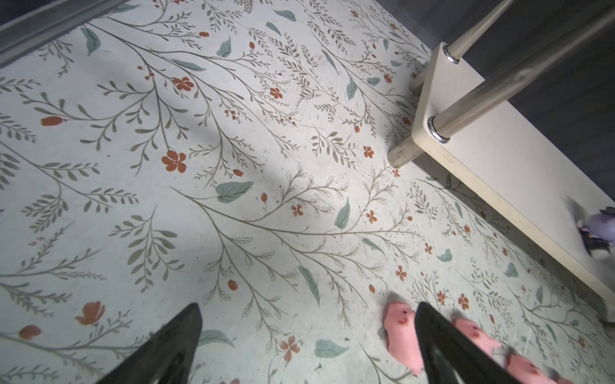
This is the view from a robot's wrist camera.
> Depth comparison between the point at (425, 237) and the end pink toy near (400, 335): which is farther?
point at (425, 237)
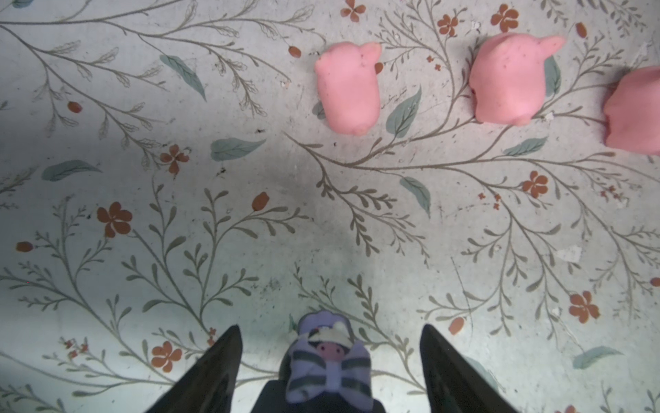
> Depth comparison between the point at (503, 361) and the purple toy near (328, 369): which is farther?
point at (503, 361)
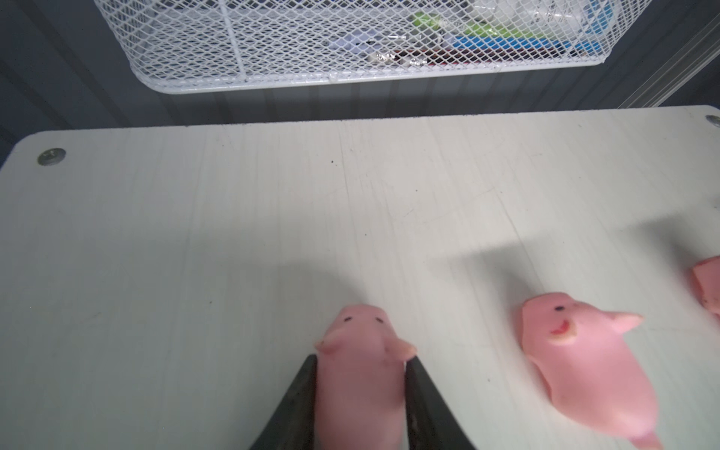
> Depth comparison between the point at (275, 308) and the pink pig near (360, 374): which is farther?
point at (275, 308)
